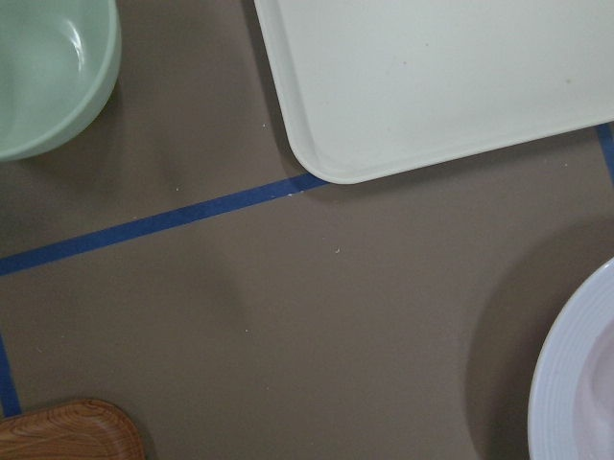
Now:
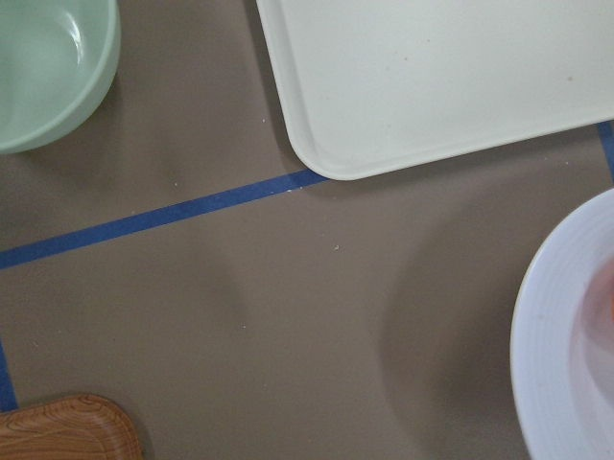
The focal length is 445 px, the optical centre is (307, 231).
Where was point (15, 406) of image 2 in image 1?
[19, 412]
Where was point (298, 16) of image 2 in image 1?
[298, 21]
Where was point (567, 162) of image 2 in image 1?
[566, 164]
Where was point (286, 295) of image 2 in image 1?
[287, 299]
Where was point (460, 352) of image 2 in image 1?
[462, 354]
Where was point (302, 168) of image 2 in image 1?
[303, 172]
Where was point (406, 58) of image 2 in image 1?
[405, 62]
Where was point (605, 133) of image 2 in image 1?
[605, 135]
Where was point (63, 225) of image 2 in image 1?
[66, 231]
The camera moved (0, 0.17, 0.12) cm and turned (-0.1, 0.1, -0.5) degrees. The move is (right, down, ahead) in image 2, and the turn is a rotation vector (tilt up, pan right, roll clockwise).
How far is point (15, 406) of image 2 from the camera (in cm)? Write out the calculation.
Match in image 1: (19, 412)
Lens distortion: small
Without the rotation = (19, 412) rotated by (0.1, -0.1, 0.5) degrees = (17, 409)
Parallax in y = 409 - 406 = 3 px, too small to triangulate
Estimated depth ≈ 25.5 cm
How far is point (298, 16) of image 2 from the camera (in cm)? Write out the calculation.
Match in image 1: (298, 21)
Lens distortion: small
Without the rotation = (298, 21) rotated by (0.1, -0.1, 0.5) degrees = (299, 20)
Parallax in y = 20 - 16 = 4 px, too small to triangulate
Estimated depth ≈ 27.1 cm
